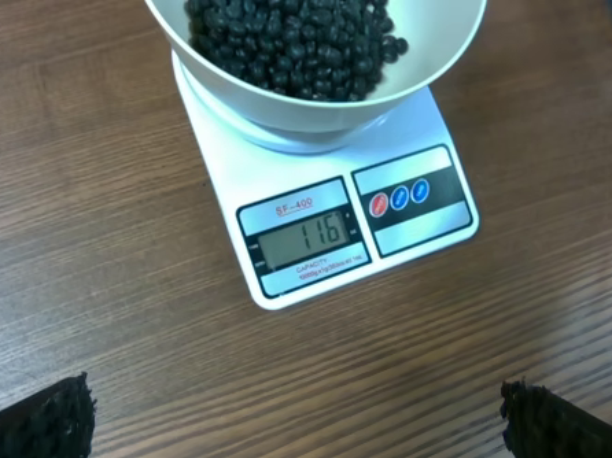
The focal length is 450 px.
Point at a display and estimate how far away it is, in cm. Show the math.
Pixel: (313, 235)
Opposite edges: (264, 253), (344, 225)
Apparent size = sqrt((344 - 264)^2 + (253 - 225)^2) = 85 px
Actual size ≈ 5.0 cm
Depth = focal length * actual size / apparent size = 450 * 5.0 / 85 = 26.5 cm
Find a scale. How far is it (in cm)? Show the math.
Pixel: (346, 203)
Opposite edges: (213, 185), (436, 108)
Apparent size = sqrt((436 - 213)^2 + (185 - 108)^2) = 236 px
Actual size ≈ 15.0 cm
Depth = focal length * actual size / apparent size = 450 * 15.0 / 236 = 28.6 cm
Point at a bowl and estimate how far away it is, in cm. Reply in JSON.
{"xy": [438, 22], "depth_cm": 24.1}
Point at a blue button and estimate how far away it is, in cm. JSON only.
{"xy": [420, 187], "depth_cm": 27.7}
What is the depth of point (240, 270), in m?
0.270
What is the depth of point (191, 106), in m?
0.263
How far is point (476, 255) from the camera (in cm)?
29.7
